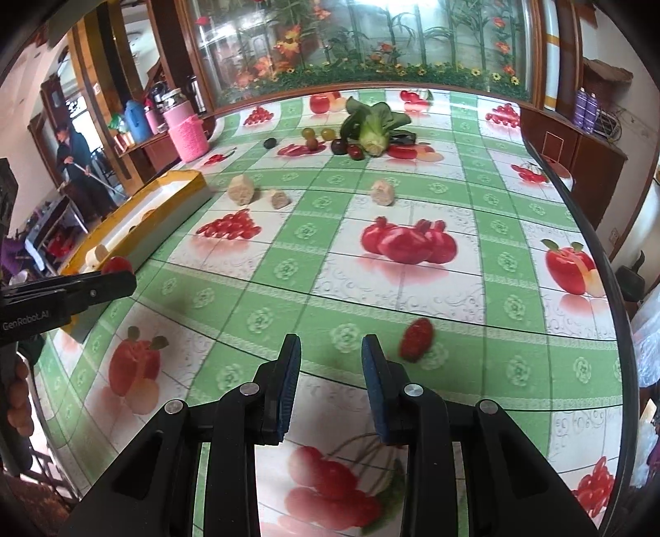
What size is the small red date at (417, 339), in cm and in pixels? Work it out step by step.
Real span ≈ 3.1 cm
Opposite edges: (407, 362), (427, 318)
Apparent span = √((427 − 407)² + (362 − 318)²) = 48 px
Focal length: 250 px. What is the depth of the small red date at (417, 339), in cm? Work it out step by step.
Distance = focal length × real span ÷ apparent span = 250 × 3.1 ÷ 48 = 16.1 cm
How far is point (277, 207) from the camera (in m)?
0.277
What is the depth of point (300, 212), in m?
0.267
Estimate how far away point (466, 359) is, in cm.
14.2
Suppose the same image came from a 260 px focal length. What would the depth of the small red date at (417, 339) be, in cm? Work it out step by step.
Distance = focal length × real span ÷ apparent span = 260 × 3.1 ÷ 48 = 16.8 cm
